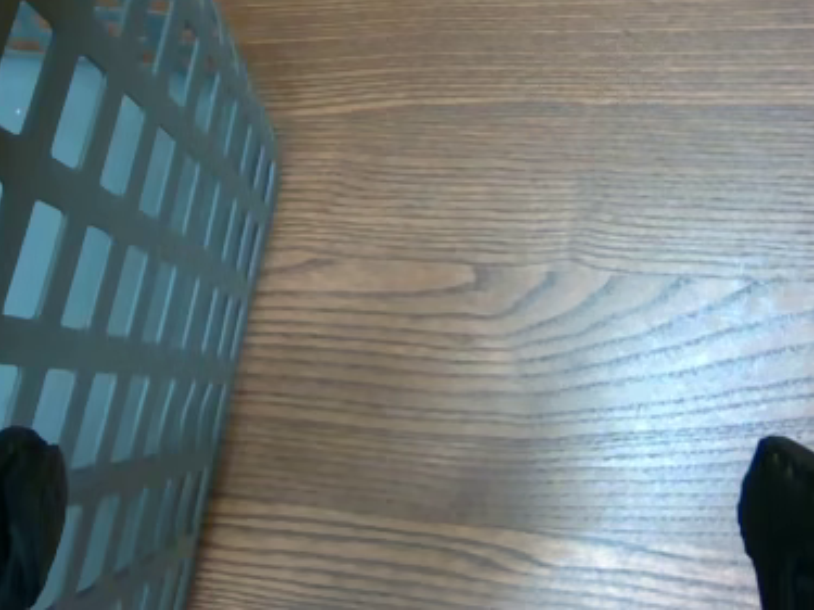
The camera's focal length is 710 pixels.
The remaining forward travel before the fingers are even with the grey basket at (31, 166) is six centimetres.
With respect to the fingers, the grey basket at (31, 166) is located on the left.
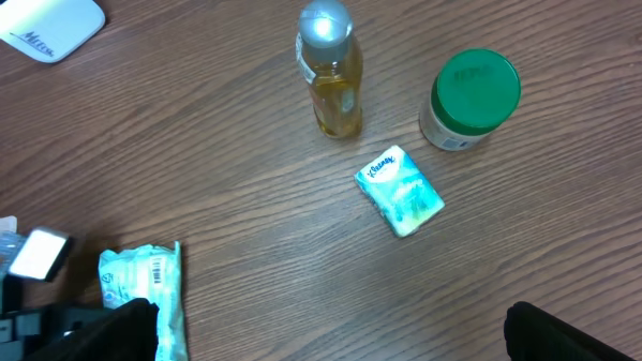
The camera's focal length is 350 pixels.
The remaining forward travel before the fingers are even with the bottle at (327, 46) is fifteen centimetres.
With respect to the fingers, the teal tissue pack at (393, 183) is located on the right.
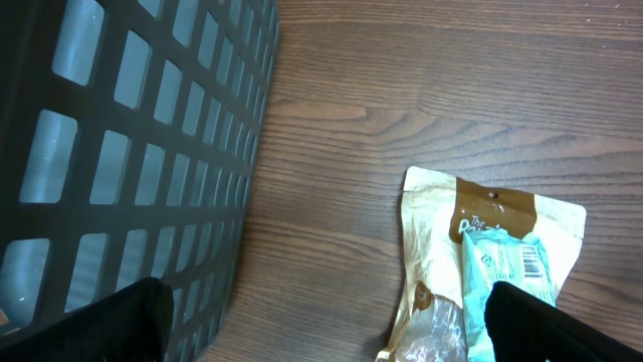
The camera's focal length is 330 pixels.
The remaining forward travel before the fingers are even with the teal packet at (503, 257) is twelve centimetres.
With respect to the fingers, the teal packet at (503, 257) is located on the right.
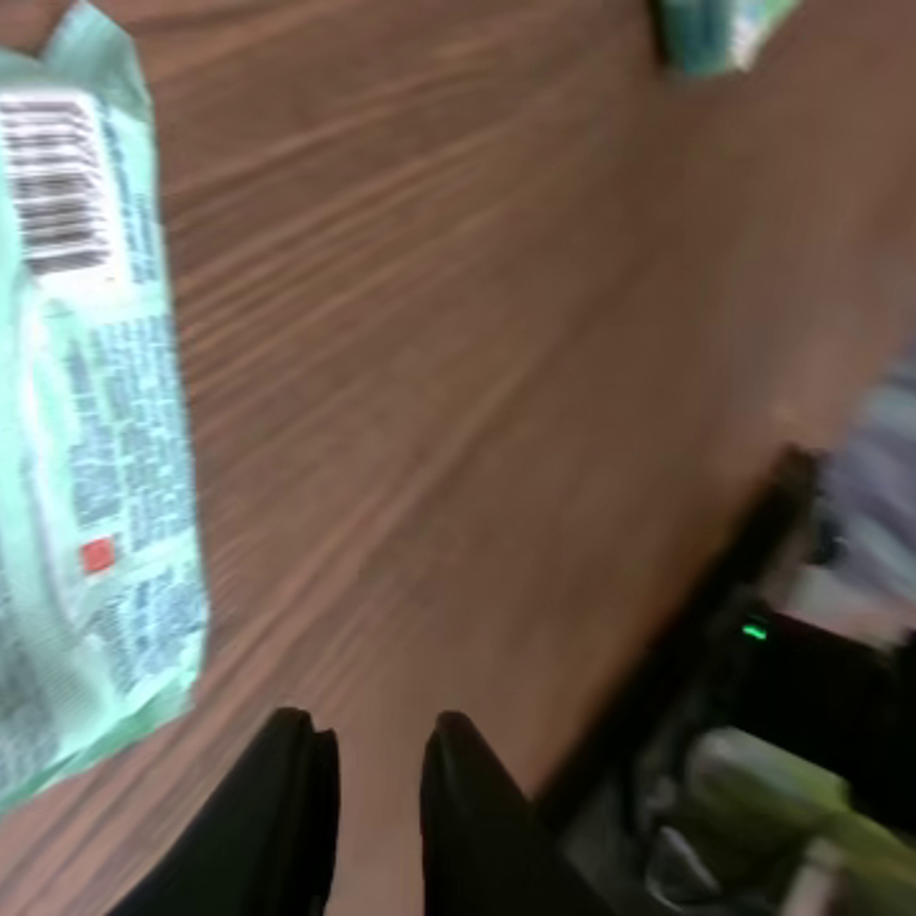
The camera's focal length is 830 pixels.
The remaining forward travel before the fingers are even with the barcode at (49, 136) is five centimetres.
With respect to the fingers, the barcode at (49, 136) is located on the left.
